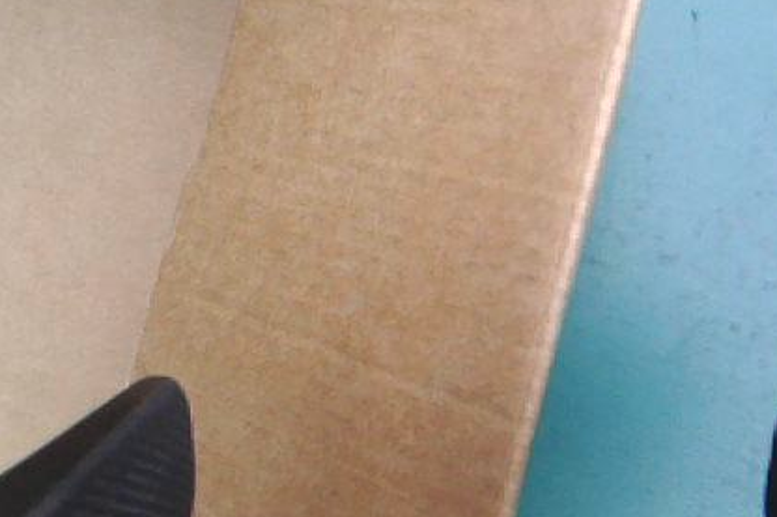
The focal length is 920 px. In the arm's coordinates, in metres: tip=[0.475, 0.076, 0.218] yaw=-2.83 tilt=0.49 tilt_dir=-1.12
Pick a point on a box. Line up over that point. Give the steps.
Box: pixel (277, 168)
Spot straight below the gripper: (490, 426)
Offset right in the picture ≈ -0.046 m
Offset up in the picture ≈ 0.046 m
Picture right, in the arm's axes = (cos(yaw), sin(yaw)) = (cos(-2.83), sin(-2.83)) = (-0.952, -0.307)
Picture up, in the arm's axes = (-sin(yaw), cos(yaw)) = (0.307, -0.952)
Move = offset right × picture right + offset up × picture up = -0.046 × (-0.952, -0.307) + 0.046 × (0.307, -0.952) = (0.058, -0.030) m
Target = tip + move = (0.475, 0.076) + (0.058, -0.030) = (0.533, 0.046) m
Distance to move = √(0.058² + (-0.030)²) = 0.065 m
Lined up to begin with (within 0.02 m)? 0.065 ≥ 0.02, so no
